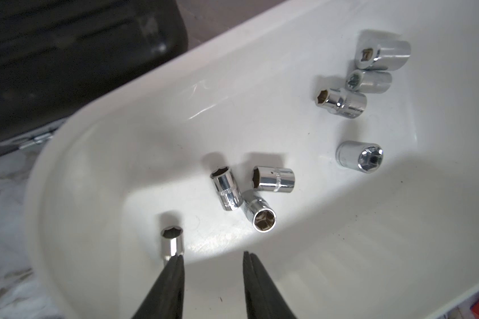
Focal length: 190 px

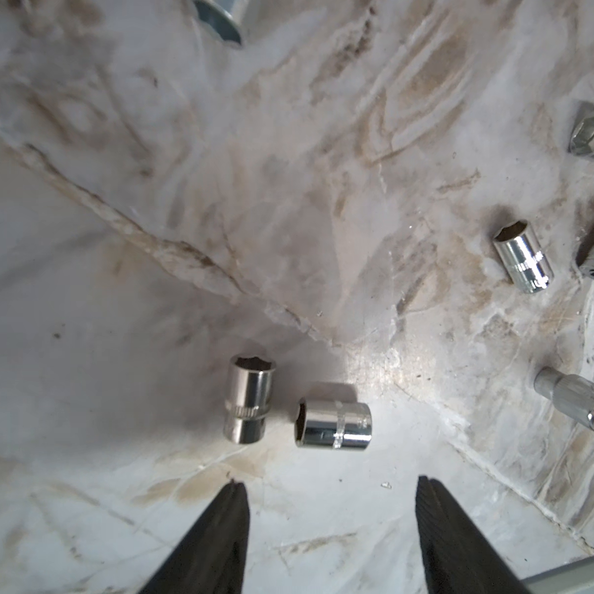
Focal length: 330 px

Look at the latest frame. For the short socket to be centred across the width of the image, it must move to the left.
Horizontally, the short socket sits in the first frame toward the right.
